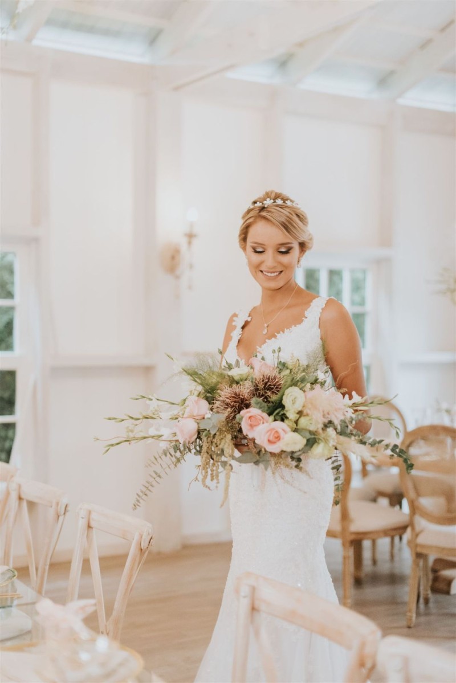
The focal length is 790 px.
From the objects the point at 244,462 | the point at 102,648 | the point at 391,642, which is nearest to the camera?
the point at 391,642

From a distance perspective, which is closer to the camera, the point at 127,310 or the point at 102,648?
the point at 102,648

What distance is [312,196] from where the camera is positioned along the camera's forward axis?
6453 millimetres

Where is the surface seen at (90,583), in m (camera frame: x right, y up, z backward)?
(-0.84, -1.49, -4.89)

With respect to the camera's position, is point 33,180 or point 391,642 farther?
point 33,180

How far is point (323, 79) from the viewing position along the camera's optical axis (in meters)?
6.46

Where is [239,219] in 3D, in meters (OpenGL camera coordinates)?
(0.09, 0.94, -6.11)

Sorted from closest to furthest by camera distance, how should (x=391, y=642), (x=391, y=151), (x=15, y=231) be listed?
1. (x=391, y=642)
2. (x=15, y=231)
3. (x=391, y=151)

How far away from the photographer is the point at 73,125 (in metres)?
5.52

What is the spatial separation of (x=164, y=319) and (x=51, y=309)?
2.65 feet

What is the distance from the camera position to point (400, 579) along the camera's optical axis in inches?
202

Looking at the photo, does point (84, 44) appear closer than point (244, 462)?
No

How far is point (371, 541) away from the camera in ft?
19.5

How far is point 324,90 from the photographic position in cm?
655

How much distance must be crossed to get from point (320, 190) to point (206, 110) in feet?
3.80

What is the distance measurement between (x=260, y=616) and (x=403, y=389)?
5421mm

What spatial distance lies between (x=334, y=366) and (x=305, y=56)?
414cm

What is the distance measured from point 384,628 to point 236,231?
3.15m

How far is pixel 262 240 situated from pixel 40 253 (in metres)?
3.08

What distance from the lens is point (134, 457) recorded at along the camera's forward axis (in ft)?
19.1

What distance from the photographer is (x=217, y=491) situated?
611cm

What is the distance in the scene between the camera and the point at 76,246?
5.55 meters

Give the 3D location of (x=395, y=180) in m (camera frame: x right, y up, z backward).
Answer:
(1.40, 1.35, -6.68)
